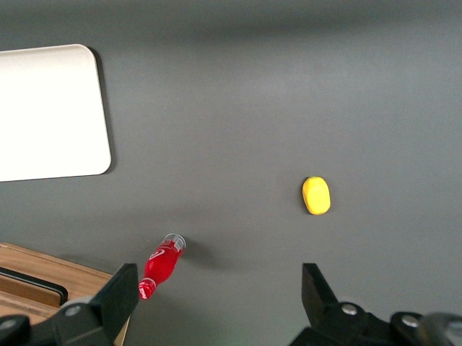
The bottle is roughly 5.0 cm across.
